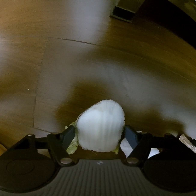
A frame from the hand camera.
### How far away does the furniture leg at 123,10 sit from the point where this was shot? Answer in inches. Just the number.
5.2

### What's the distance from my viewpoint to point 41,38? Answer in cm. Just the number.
13.8

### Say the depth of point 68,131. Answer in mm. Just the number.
114

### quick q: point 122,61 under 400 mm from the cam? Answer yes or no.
yes

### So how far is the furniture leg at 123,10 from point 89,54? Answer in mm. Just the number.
92

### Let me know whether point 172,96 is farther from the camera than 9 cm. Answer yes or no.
yes

